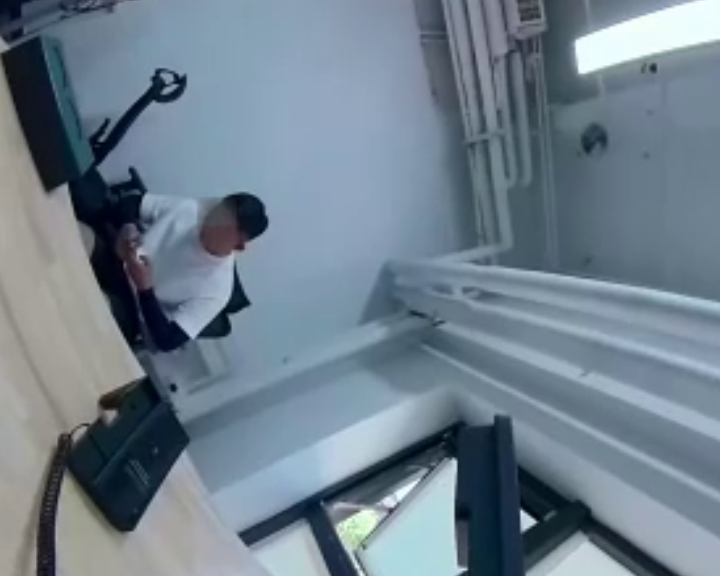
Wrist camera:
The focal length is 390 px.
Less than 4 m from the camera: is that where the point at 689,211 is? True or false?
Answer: True.
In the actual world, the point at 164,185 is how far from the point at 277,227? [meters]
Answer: Just about 0.71 m.
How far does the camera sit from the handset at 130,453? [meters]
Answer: Roughly 0.46 m.
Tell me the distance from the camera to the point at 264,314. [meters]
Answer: Roughly 2.72 m from the viewpoint.
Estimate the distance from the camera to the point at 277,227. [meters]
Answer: 2.70 m or so.
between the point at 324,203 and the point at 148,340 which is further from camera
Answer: The point at 324,203, by depth.
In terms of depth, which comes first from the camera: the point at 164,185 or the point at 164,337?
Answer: Going with the point at 164,337.
